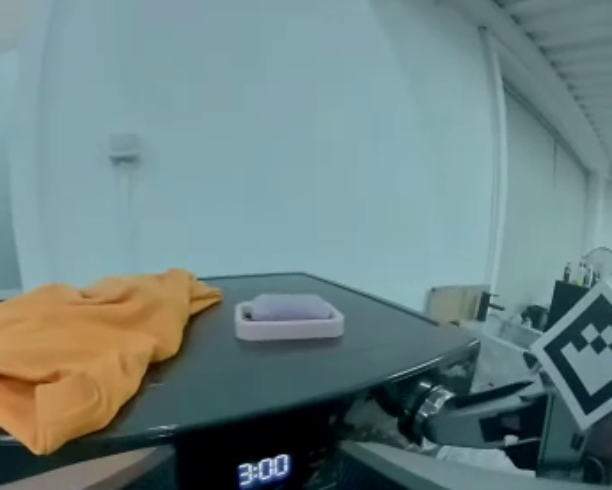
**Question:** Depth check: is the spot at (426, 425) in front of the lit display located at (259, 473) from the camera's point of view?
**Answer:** no

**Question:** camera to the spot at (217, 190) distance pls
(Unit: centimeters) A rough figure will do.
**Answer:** 88

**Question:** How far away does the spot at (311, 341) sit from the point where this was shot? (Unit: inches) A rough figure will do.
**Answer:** 11

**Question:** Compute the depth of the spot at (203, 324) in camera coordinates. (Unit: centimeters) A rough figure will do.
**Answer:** 30

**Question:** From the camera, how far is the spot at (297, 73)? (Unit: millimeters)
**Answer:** 989

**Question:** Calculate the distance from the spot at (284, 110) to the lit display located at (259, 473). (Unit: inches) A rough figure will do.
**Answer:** 42

